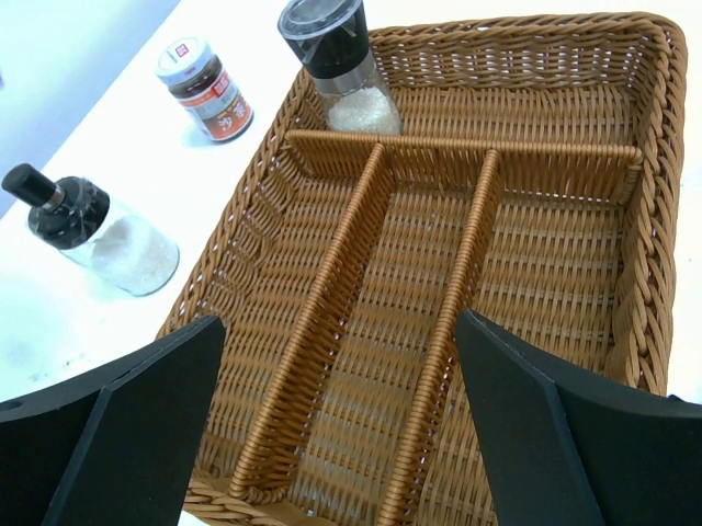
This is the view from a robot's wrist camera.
<question>Tell me the along-axis distance from the gripper's tips to the shaker at x=93, y=229. Roughly is fine. Say it as you would aloud.</question>
<answer>one hundred sixty millimetres</answer>
<question>If the gripper were to line up with the shaker at x=93, y=229, would it shift left or right?</question>
<answer>left</answer>
<question>Determine how far the end effector tips are from the jar lid at x=187, y=57. Roughly is fine. Say it as you would aloud.</question>
<answer>three hundred seventy-two millimetres</answer>
